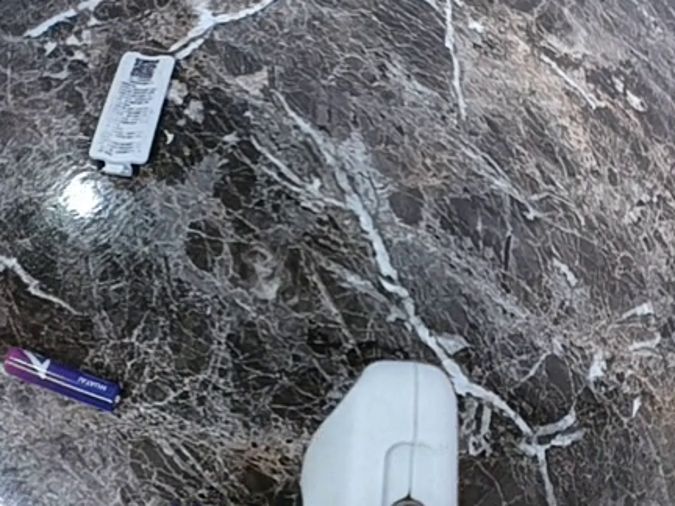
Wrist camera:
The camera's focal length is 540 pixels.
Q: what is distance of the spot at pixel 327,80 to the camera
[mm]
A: 230
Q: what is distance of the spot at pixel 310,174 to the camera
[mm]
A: 216
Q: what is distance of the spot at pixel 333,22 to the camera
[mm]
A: 241
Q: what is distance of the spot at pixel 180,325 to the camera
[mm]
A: 188
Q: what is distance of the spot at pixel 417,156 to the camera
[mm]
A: 230
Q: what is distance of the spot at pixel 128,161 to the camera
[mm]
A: 192
